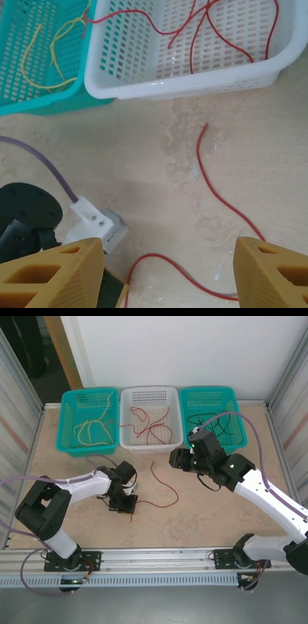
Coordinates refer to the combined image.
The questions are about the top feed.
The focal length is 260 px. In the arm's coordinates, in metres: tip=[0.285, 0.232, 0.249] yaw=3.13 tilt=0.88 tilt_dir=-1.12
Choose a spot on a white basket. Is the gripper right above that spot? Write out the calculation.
White basket: pixel (182, 85)
Where the gripper would land: (267, 239)
Error right in the image ~ -0.053 m
Error up in the image ~ 0.152 m
Image right, in the arm's axes = (cos(yaw), sin(yaw)) = (cos(3.13), sin(3.13)) = (-1.000, 0.012)
Image up, in the arm's axes = (-sin(yaw), cos(yaw)) = (-0.012, -1.000)
Move = error right * image right + error up * image up = -0.053 * (-1.000, 0.012) + 0.152 * (-0.012, -1.000) = (0.051, -0.153) m
Goal = tip + move = (0.285, 0.232) + (0.051, -0.153) = (0.336, 0.079) m
Distance to move = sqrt(0.051**2 + (-0.153)**2) = 0.161 m
Lined up (within 0.02 m)? 0.161 >= 0.02, so no
